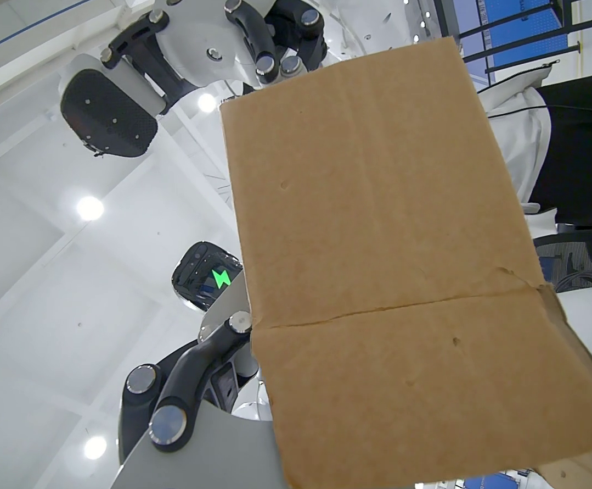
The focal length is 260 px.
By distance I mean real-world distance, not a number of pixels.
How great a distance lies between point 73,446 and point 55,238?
118.89 inches

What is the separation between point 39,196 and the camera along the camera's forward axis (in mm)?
3115

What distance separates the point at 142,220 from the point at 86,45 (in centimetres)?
271.2

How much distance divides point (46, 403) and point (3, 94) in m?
4.14

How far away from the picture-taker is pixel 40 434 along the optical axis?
3029 millimetres

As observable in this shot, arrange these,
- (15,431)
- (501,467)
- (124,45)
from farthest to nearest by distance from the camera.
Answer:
1. (15,431)
2. (124,45)
3. (501,467)

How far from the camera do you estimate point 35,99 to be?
3.13m

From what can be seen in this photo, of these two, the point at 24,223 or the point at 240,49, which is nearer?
the point at 240,49

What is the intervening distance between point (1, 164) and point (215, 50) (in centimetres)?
464.4

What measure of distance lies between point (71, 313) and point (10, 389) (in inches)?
44.52

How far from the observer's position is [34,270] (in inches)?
118.73

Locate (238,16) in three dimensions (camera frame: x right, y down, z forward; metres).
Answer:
(-0.027, -0.105, 0.115)

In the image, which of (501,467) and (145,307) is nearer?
(501,467)

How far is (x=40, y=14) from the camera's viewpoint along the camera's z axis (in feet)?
9.21

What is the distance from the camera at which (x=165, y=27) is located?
0.13 m

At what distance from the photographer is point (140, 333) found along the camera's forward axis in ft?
13.07

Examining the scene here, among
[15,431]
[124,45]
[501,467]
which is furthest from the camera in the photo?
[15,431]

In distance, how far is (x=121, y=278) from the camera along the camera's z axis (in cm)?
379.9

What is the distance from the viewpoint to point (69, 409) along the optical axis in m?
3.27

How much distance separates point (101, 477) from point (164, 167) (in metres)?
4.95

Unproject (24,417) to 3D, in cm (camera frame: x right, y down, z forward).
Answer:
(-356.8, 228.7, 290.7)

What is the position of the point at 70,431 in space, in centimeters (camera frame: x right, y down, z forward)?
(-325.3, 270.1, 329.6)

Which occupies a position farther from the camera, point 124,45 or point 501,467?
point 124,45
